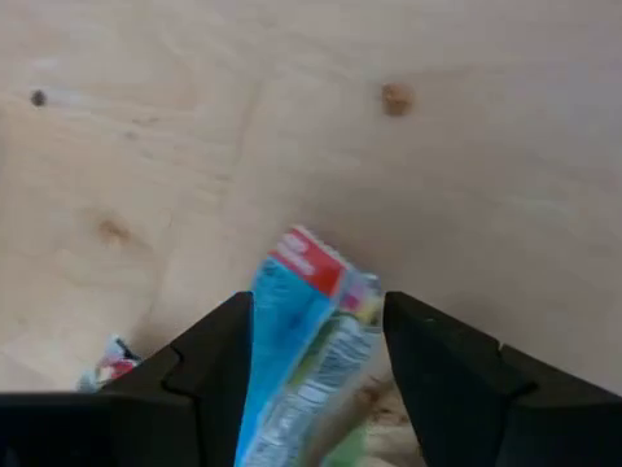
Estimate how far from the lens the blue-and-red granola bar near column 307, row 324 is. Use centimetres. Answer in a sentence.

The blue-and-red granola bar near column 307, row 324 has a depth from the camera of 11.5 cm.

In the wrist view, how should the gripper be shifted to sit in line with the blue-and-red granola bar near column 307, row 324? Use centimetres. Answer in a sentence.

The gripper is lined up with the blue-and-red granola bar near column 307, row 324 once it moves 0.3 cm to the left and 0.7 cm down.

